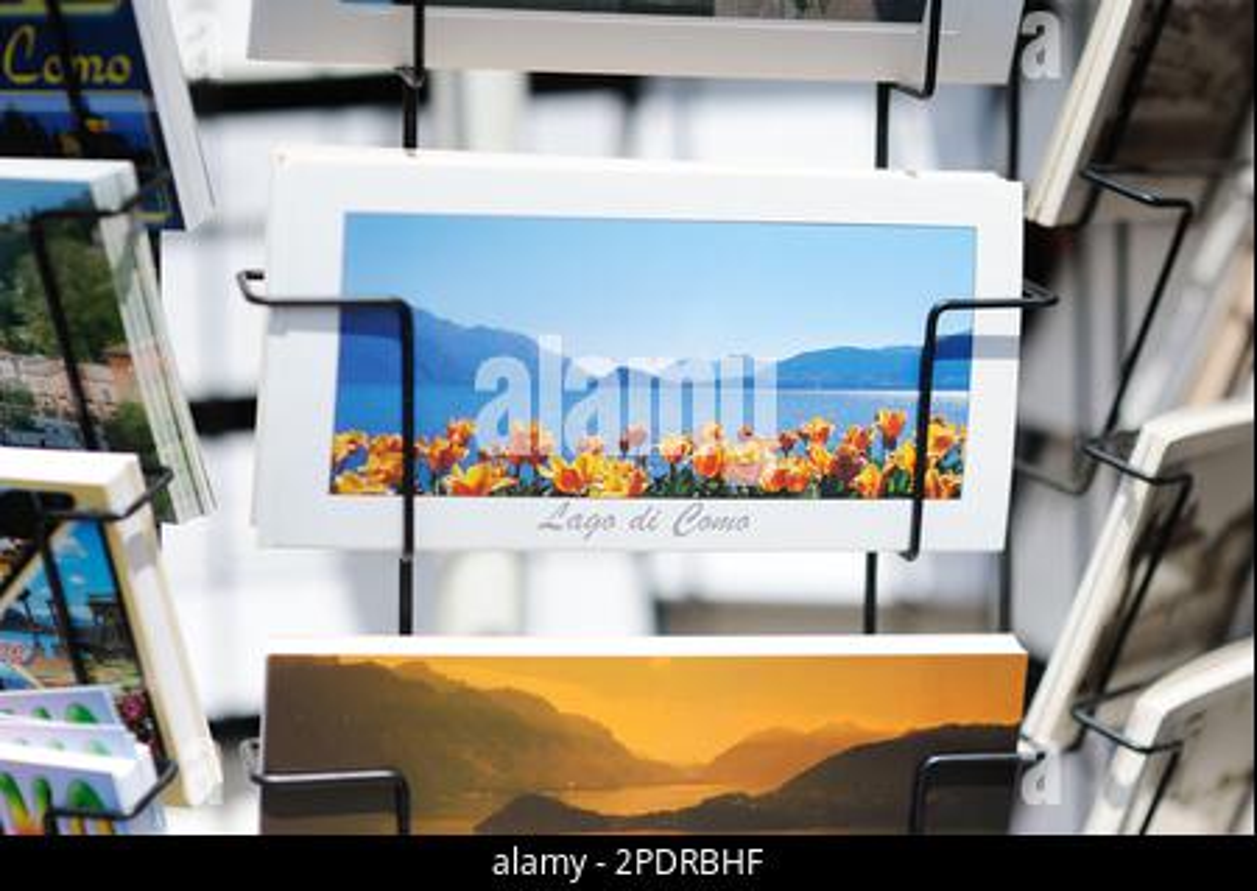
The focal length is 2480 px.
farther target (pixel (x=1051, y=358), the white postcard at (x=635, y=353)): pixel (x=1051, y=358)
lens-to-sunset postcard at (x=643, y=738) distance (centimetres): 69.7
pixel (x=1135, y=37) depth from viewpoint (centimetres): 71.4
depth of pixel (x=844, y=716) (centimetres): 70.2
3D distance between the white postcard at (x=635, y=353) and the sunset postcard at (x=643, y=738) (centimetres): 10.9
lens-to-pixel (x=557, y=576) distance (centimetres): 92.6
